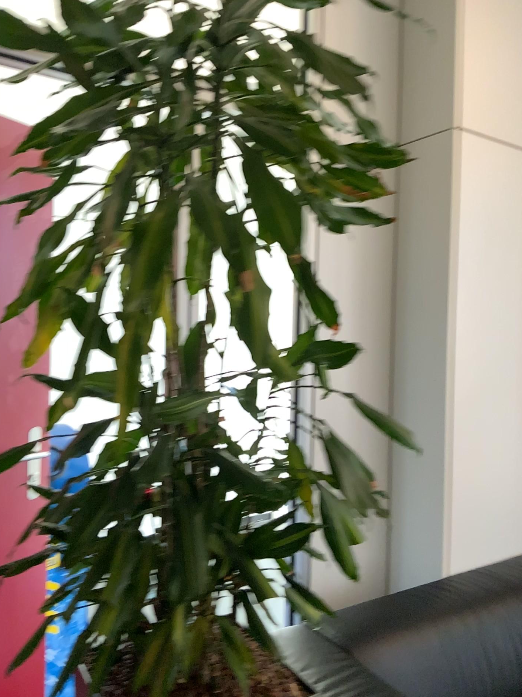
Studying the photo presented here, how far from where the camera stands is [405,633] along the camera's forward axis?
161 centimetres

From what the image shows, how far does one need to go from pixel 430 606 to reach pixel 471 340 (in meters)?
0.88

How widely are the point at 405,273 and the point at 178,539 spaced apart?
138 centimetres

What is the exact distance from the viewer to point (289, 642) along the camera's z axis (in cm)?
149

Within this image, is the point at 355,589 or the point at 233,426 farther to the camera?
the point at 355,589

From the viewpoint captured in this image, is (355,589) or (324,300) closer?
(324,300)

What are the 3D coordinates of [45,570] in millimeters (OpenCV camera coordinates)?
(-704, 723, 1933)

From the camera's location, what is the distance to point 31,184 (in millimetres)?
1997

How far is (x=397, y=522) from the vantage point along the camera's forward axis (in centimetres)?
211

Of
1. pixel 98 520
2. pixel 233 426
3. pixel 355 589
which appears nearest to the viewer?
pixel 98 520

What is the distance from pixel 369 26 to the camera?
6.77ft

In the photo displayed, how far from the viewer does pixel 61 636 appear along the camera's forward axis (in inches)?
81.3

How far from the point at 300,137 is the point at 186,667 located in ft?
3.08

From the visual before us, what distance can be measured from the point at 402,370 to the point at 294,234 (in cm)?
138

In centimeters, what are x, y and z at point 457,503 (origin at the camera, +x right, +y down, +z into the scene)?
(68, 53, 203)

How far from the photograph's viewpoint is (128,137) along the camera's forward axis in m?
0.99

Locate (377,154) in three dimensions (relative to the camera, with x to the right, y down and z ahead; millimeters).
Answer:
(216, -360, 1092)

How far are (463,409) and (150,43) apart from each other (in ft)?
5.03

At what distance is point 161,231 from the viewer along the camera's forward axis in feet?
2.71

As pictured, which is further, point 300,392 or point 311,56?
point 300,392

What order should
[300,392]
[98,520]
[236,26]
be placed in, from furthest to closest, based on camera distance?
[300,392]
[236,26]
[98,520]

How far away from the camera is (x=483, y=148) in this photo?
2059mm

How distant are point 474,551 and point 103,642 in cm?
148
